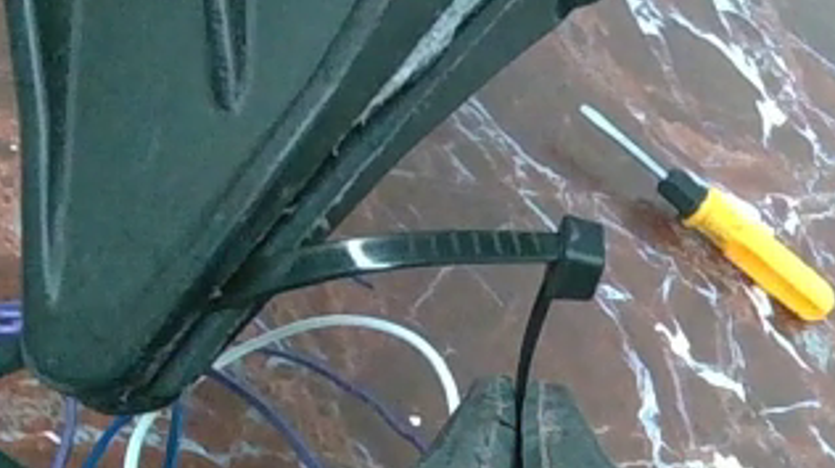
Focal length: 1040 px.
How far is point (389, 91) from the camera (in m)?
0.121
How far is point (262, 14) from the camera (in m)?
0.117
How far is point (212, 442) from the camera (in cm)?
24.3
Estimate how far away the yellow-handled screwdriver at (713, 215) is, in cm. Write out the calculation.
Physical span ≈ 12.8 cm
Edges: (582, 107), (829, 310)
Apparent span = √((829 − 582)² + (310 − 107)²) = 320 px
Distance = focal length × physical span ÷ apparent span = 1040 × 12.8 ÷ 320 = 41.6 cm
